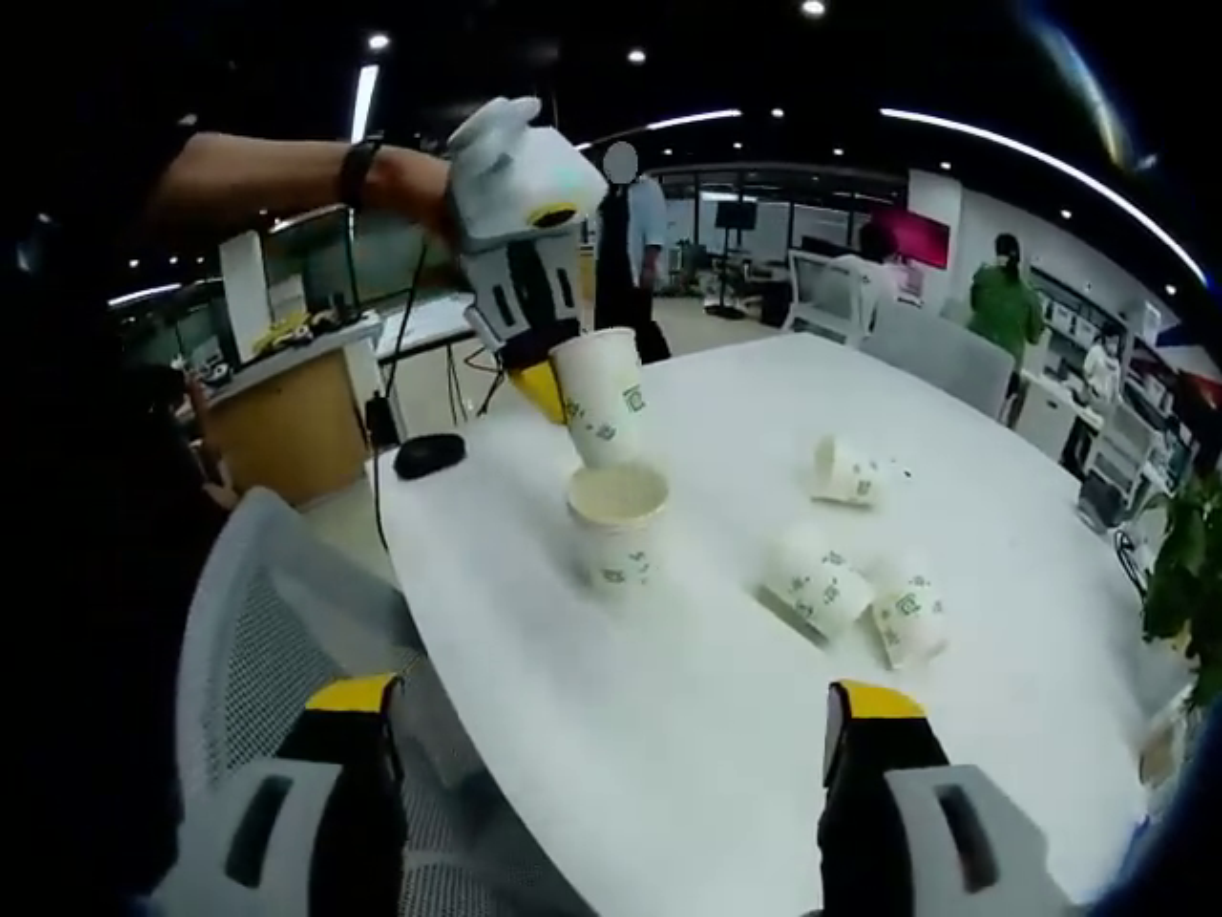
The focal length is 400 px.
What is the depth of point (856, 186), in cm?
300.1
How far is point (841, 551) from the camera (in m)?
0.355
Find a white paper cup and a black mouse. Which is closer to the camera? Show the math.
White paper cup: at (596, 363), depth: about 23.7 cm
Black mouse: at (422, 457), depth: about 46.5 cm
Comparison: 23.7 < 46.5
Answer: white paper cup
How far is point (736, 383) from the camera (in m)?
0.699
